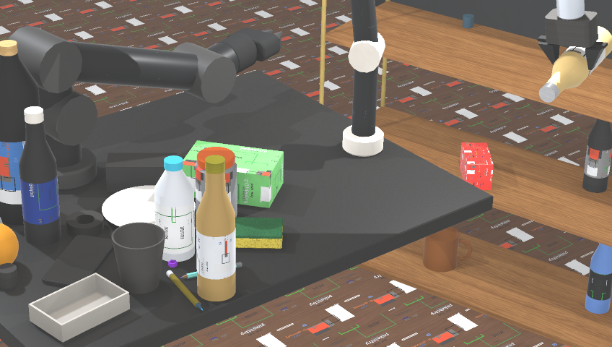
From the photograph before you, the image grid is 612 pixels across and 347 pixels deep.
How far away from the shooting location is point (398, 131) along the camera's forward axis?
12.420 ft

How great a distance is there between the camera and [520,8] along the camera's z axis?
16.783 ft

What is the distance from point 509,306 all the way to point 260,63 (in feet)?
5.51

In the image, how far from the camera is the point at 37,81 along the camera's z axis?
2409 mm

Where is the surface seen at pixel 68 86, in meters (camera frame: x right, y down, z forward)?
(-0.404, -0.148, 2.449)

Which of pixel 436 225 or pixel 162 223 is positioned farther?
pixel 436 225

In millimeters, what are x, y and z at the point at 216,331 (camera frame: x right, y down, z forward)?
(-219, 385, 3506)

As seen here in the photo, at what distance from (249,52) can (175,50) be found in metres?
0.15

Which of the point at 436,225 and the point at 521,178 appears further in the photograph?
the point at 521,178

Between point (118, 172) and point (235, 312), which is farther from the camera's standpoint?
point (118, 172)

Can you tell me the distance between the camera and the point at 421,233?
2454mm

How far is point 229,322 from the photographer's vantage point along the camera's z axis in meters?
3.54

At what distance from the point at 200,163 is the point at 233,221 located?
235mm

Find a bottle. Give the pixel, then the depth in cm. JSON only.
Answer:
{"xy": [572, 68], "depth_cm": 249.7}

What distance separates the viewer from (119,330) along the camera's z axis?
2146 millimetres

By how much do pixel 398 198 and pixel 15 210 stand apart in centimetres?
66.1

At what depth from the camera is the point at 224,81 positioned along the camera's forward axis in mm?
2702

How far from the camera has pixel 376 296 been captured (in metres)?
3.66
